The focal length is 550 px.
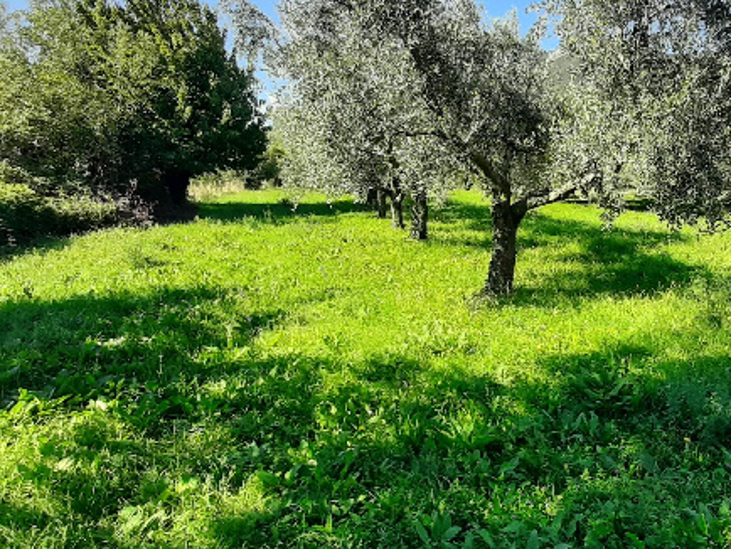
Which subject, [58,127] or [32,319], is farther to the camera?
[58,127]

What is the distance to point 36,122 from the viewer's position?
29.7 meters

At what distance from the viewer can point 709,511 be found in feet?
17.1

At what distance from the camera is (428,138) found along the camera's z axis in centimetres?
1244

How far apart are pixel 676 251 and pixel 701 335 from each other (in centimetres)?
1078

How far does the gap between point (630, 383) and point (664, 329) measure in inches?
118

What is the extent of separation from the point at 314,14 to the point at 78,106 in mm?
19415

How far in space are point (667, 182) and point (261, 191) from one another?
155 feet

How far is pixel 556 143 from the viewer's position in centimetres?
1137

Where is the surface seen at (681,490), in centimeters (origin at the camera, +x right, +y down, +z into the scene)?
(347, 237, 565)

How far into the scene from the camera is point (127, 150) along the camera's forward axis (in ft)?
106

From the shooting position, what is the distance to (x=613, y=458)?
21.1 ft

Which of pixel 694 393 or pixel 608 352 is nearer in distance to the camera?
pixel 694 393

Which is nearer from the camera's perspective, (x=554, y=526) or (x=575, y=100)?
(x=554, y=526)

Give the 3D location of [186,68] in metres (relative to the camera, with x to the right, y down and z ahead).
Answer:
(-10.57, -12.92, 35.85)

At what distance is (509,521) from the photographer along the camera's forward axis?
5.59 meters

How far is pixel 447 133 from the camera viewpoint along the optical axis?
1224 centimetres

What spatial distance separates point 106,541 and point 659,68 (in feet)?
38.7

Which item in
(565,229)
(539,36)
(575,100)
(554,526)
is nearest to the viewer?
(554,526)

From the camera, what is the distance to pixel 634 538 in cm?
500

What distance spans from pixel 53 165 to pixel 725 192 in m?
30.4

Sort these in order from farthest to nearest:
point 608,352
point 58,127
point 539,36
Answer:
1. point 58,127
2. point 539,36
3. point 608,352

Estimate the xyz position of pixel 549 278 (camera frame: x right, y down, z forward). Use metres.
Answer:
(5.42, 0.12, 15.23)
